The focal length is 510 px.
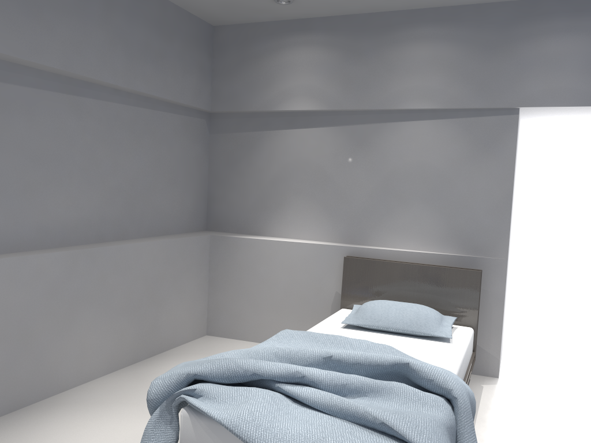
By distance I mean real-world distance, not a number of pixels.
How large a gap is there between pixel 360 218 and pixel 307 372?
2159mm

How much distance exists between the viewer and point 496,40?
3.69 metres

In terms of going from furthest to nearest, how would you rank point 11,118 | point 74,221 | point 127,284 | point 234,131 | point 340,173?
point 234,131 → point 340,173 → point 127,284 → point 74,221 → point 11,118

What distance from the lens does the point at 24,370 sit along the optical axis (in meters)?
2.99

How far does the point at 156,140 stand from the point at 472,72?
2479 mm

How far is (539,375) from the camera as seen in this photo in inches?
155

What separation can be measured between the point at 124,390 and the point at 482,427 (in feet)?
7.32

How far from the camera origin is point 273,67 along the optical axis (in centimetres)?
437

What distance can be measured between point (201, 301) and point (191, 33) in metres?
2.28

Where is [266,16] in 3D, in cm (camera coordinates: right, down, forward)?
(-24, -170, 423)

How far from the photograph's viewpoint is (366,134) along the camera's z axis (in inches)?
164

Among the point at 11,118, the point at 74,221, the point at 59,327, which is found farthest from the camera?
the point at 74,221

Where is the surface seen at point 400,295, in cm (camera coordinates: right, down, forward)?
(80, 56, 387)

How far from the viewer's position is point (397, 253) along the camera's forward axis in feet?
13.1

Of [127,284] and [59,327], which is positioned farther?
[127,284]

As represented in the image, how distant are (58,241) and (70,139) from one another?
66cm

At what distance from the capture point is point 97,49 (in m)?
3.32

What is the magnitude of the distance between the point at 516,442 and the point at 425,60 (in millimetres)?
2675

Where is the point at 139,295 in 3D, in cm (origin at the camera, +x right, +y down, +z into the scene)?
(-115, 54, 378)

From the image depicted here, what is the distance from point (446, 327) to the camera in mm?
3373

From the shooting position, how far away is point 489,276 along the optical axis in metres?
3.81

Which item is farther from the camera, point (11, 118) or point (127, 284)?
point (127, 284)
